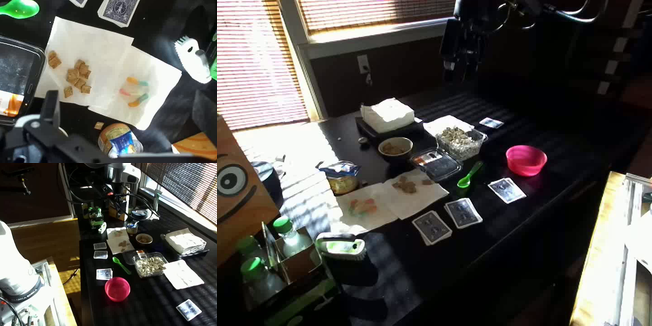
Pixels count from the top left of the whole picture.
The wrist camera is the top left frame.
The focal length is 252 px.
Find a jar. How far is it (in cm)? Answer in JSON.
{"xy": [115, 138], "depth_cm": 52.9}
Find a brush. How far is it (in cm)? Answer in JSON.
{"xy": [192, 60], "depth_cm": 53.3}
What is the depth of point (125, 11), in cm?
47.5
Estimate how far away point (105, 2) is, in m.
0.457
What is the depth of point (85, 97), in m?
0.533
